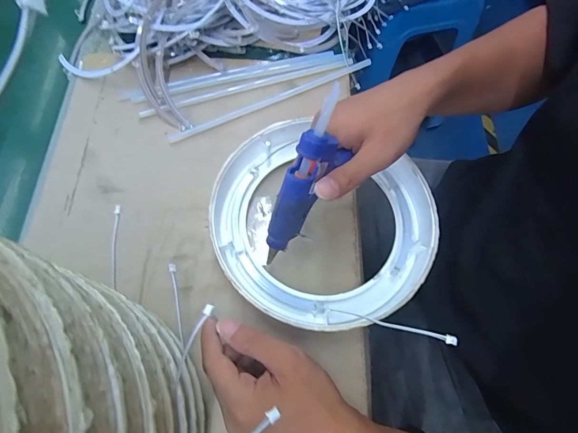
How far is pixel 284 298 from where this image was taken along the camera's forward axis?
342 mm

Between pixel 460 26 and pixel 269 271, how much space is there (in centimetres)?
98.5

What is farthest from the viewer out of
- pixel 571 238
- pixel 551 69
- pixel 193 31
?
pixel 193 31

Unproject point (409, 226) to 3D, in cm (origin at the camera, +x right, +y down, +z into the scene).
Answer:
(12.2, 1.0, 36.9)

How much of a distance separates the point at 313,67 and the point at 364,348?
1.099 ft

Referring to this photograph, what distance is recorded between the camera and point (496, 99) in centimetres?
36.8

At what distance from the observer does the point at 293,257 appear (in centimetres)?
36.5

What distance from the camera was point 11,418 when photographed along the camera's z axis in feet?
0.280

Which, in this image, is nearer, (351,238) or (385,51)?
(351,238)

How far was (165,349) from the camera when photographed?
0.239 metres

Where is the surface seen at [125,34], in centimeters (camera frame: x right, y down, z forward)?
(-20.8, -23.2, 46.3)

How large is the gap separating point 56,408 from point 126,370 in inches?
2.42

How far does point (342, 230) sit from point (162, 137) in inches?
8.95

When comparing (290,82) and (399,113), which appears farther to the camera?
(290,82)

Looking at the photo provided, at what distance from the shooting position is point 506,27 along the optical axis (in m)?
0.372

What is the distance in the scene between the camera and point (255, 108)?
16.95 inches

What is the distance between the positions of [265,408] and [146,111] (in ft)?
1.120

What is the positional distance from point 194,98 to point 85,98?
12.9 cm

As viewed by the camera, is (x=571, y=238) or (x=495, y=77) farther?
(x=495, y=77)

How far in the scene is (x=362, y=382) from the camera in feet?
1.069

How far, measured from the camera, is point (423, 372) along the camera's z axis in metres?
0.463

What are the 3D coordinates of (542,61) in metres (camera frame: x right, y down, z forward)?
(0.245, -0.150, 0.352)

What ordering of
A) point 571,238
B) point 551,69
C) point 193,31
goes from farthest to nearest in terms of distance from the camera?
point 193,31 > point 551,69 > point 571,238
